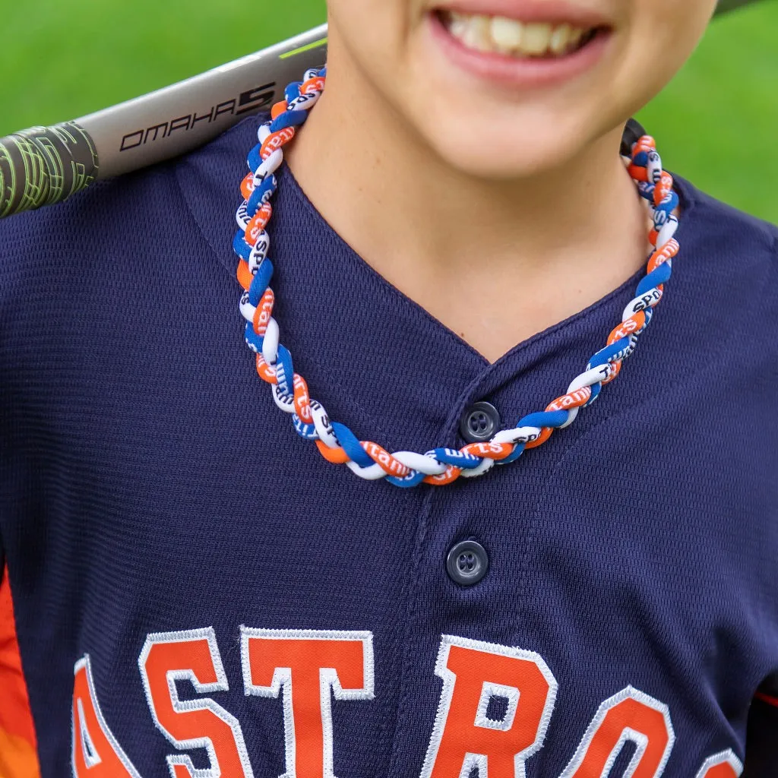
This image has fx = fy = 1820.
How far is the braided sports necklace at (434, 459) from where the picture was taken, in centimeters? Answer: 56.5 centimeters
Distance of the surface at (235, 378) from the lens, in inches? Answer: 22.9 inches
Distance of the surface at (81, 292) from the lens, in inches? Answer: 23.1 inches
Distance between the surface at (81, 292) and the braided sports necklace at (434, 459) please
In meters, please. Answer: 0.127 meters
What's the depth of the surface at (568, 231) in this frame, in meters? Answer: 0.614 meters
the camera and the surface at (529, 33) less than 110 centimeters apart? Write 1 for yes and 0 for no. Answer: 1
